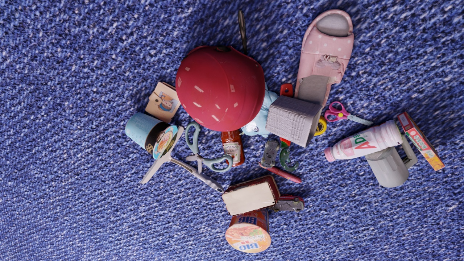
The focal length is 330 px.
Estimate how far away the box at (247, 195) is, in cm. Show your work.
Edge pixels: (225, 203), (277, 187)
Physical size ≈ 17.4 cm
Size in the image = √((277 - 225)² + (203 - 187)²) = 54 px
Distance = focal length · physical size / size in the image = 330 · 17.4 / 54 = 106.3 cm
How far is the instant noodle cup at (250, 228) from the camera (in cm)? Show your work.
Edge pixels: (225, 236), (270, 236)
Physical size ≈ 15.3 cm
Size in the image = 270 - 225 = 45 px
Distance = focal length · physical size / size in the image = 330 · 15.3 / 45 = 112.2 cm
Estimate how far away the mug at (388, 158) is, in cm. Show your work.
Edge pixels: (375, 175), (414, 152)
Physical size ≈ 12.4 cm
Size in the image = √((414 - 375)² + (175 - 152)²) = 45 px
Distance = focal length · physical size / size in the image = 330 · 12.4 / 45 = 90.9 cm
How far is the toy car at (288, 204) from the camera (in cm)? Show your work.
Edge pixels: (268, 207), (303, 208)
Physical size ≈ 11.5 cm
Size in the image = √((303 - 268)² + (208 - 207)²) = 35 px
Distance = focal length · physical size / size in the image = 330 · 11.5 / 35 = 108.4 cm
